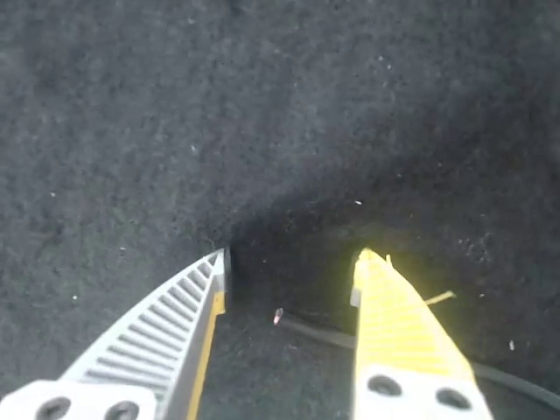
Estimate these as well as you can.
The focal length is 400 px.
The estimated depth of pixel <528, 173> from the camera is 11.3 cm.
The picture puts pixel <125, 297> at a depth of 12.4 cm.
The depth at pixel <495, 373> is 12.6 cm.
The depth of pixel <531, 125> is 10.9 cm.
The distance from the camera to pixel <94, 105> is 11.1 cm.
Going straight from pixel <94, 105> to pixel <528, 173> covers 12.3 cm.
Pixel <125, 297> and pixel <87, 56> are 7.1 cm apart.
Pixel <27, 331> appears at a camera distance of 12.7 cm.
